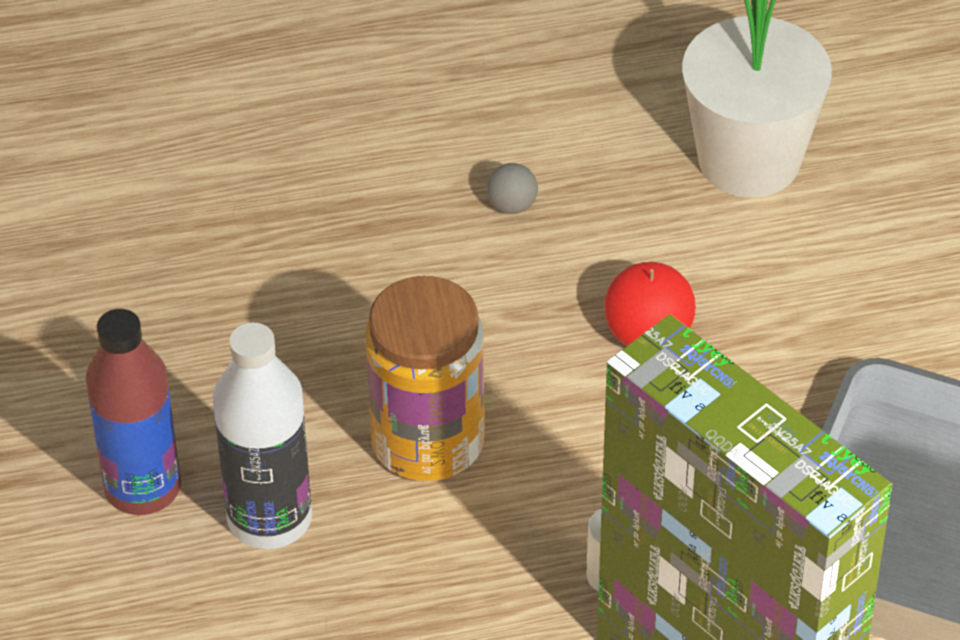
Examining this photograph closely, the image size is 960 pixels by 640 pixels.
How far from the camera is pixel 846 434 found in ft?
7.64

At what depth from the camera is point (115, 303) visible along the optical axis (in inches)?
95.22

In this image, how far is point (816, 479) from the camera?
191.7 centimetres

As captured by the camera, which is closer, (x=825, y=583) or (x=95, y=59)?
(x=825, y=583)

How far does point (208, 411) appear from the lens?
7.713 feet

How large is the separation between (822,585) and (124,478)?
568 millimetres

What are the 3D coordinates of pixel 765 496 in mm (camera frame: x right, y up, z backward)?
(173, -107, -1922)

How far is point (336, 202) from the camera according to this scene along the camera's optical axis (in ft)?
8.15

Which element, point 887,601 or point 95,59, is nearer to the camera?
point 887,601

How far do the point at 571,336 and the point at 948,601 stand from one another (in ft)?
1.18

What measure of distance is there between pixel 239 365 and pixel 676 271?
15.22 inches

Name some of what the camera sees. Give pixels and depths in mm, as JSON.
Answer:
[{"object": "ball", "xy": [512, 188], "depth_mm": 2444}]

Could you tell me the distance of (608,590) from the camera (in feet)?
7.08

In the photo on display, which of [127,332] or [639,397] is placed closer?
[639,397]

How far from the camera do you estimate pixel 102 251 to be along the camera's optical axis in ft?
8.04

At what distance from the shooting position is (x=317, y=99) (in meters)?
2.55

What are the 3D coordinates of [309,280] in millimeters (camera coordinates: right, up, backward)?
(-131, 30, -2432)

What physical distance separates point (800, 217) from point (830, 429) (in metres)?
0.25
